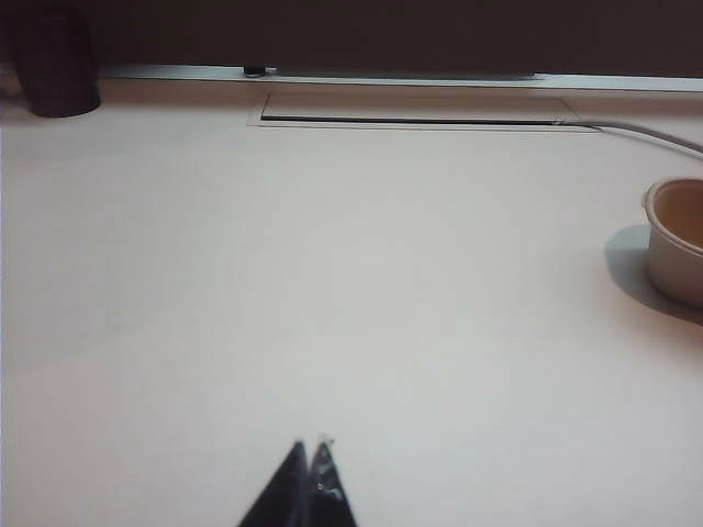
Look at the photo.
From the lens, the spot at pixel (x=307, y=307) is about 31 centimeters away.
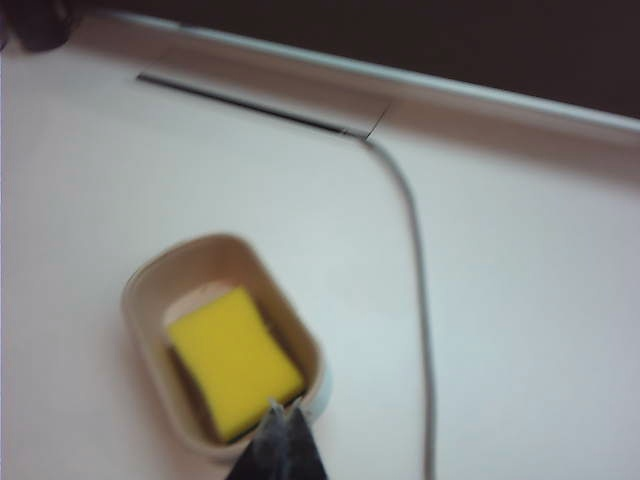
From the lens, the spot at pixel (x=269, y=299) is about 38 centimeters away.
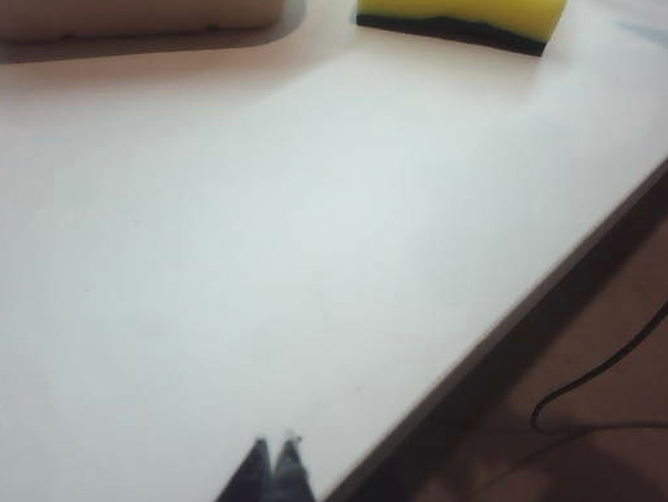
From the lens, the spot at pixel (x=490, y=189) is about 24 centimeters away.
